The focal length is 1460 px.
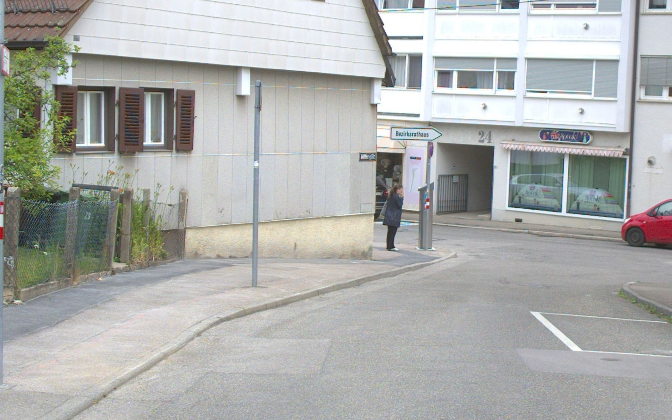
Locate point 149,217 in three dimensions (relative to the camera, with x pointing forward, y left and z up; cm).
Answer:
(2256, 289, -12)

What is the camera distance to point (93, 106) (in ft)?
78.2

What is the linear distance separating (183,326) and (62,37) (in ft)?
26.4

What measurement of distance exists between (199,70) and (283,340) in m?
10.5

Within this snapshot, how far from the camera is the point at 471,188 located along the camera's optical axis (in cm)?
5386

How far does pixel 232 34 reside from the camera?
25.7m

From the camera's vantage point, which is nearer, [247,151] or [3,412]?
[3,412]

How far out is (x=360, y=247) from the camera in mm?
29689

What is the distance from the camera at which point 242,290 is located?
2078 cm

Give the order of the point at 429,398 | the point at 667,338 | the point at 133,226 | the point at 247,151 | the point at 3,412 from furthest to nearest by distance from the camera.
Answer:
the point at 247,151 > the point at 133,226 > the point at 667,338 > the point at 429,398 > the point at 3,412

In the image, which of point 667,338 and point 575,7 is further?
point 575,7

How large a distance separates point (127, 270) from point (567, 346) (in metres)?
7.74

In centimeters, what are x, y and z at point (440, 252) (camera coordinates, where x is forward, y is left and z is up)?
(3666, -264, -107)

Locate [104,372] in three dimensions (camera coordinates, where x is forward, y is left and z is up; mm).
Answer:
(11928, 1889, -1317)

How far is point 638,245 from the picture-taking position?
44.6 metres

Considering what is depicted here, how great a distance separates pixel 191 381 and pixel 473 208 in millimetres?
42391

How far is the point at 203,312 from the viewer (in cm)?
1727

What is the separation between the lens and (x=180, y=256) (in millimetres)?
24594

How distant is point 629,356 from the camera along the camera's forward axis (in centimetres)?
1522

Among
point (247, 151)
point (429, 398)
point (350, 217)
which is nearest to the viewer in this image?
point (429, 398)

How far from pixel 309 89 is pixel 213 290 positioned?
8427 mm

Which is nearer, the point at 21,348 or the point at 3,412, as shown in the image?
the point at 3,412

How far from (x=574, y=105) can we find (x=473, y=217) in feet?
19.9
